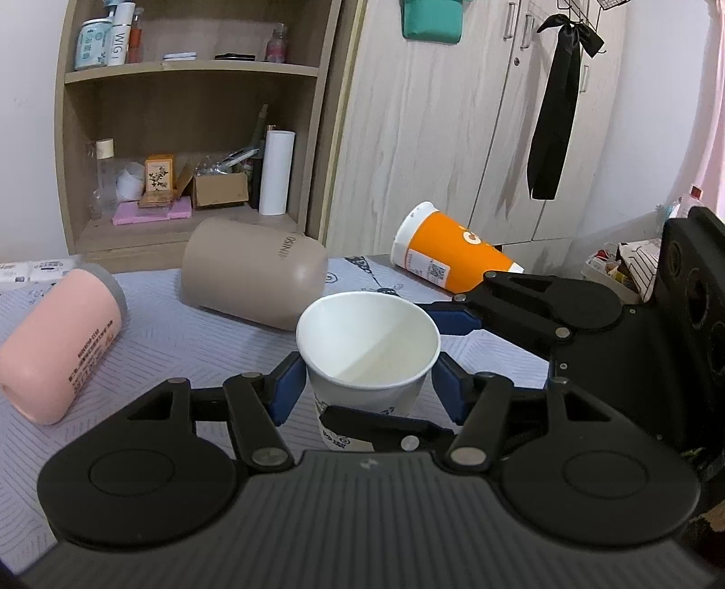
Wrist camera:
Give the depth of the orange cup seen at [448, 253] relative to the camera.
34.3 centimeters
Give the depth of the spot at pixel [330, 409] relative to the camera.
12.6 centimeters
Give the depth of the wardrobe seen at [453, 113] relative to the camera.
61.7 centimeters
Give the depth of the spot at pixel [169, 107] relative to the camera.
62.1 centimeters
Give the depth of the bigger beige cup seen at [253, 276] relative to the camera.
22.8 centimeters
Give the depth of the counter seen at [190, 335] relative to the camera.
23.5 centimeters
